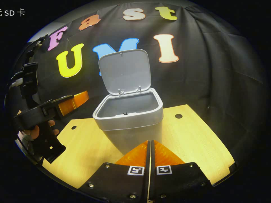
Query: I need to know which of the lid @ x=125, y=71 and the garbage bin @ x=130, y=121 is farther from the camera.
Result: the lid
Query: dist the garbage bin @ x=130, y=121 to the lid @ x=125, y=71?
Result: ~8.8 inches
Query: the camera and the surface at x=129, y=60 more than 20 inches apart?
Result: no
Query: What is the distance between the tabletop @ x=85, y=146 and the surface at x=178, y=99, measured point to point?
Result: ~31.6 inches
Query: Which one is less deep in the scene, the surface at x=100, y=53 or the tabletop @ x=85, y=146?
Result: the tabletop @ x=85, y=146
